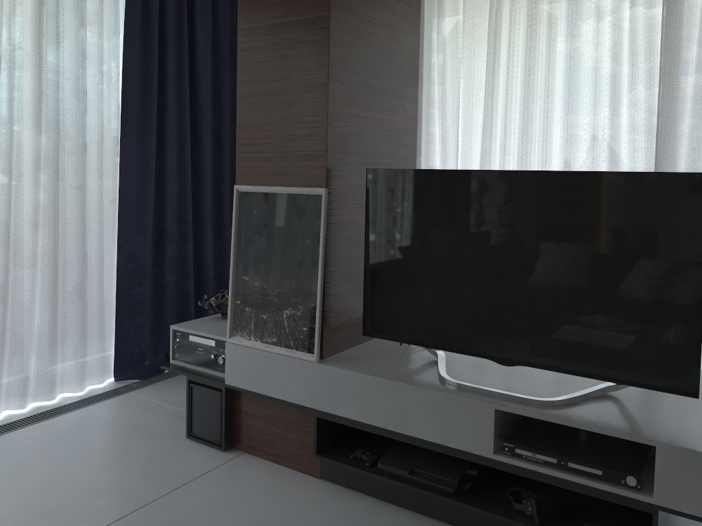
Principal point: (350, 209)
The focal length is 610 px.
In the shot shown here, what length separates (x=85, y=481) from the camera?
2444 millimetres

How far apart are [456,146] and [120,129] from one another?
2007 millimetres

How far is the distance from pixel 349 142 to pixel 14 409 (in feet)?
7.36

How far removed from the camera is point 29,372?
315 cm

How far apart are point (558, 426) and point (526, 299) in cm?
46

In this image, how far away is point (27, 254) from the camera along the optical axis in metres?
3.12

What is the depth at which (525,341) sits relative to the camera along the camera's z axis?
2.17 metres

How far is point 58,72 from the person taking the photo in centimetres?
322

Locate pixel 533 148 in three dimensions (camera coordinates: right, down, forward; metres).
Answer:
(1.05, -0.35, 3.50)

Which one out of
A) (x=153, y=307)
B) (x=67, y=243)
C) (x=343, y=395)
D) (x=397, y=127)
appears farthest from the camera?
(x=153, y=307)

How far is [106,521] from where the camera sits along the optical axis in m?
2.17

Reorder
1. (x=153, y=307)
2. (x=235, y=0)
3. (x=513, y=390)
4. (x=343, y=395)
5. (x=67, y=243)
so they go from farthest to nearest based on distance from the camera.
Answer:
(x=235, y=0) > (x=153, y=307) > (x=67, y=243) > (x=343, y=395) > (x=513, y=390)

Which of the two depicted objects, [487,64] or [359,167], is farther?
[487,64]

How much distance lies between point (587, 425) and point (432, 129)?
2293 mm

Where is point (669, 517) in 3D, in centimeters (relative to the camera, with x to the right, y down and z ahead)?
(120, 116, 228)

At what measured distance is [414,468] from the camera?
2.23 metres

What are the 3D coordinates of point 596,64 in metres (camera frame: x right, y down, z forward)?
(1.32, -0.78, 3.27)

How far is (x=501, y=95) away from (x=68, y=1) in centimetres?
249

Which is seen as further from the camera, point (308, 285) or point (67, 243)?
point (67, 243)

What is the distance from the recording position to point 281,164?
2.56 meters

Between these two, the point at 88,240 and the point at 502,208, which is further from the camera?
the point at 88,240

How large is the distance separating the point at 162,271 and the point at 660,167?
9.68 feet

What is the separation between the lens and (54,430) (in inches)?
115
